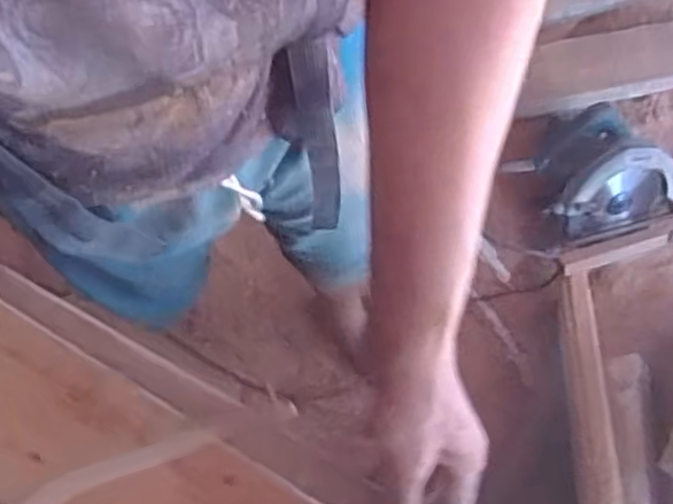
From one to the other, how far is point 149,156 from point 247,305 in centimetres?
82.5

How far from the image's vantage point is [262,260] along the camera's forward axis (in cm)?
128.1

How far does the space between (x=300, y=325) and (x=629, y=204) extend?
57.2 cm

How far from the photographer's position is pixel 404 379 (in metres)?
0.405

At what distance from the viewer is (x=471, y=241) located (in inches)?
15.13

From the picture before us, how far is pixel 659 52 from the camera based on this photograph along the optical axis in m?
1.241

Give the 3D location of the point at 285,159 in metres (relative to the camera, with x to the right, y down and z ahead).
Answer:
(-0.039, -0.073, 0.593)

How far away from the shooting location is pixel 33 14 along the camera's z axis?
280mm

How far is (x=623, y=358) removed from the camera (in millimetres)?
1082

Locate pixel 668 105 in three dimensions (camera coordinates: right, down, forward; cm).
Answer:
(58.8, -25.7, 126.3)

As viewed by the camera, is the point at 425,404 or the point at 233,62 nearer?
the point at 233,62

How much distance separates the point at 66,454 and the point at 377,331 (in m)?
0.189

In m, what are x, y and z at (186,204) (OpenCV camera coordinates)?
(-0.113, -0.035, 0.575)

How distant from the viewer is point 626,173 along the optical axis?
112.7 cm

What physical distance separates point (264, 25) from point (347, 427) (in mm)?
928

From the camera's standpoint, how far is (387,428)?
0.418 metres

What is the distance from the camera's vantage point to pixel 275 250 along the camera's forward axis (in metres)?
1.282

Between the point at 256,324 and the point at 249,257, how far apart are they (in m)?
0.120

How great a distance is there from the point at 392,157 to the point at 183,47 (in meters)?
0.123
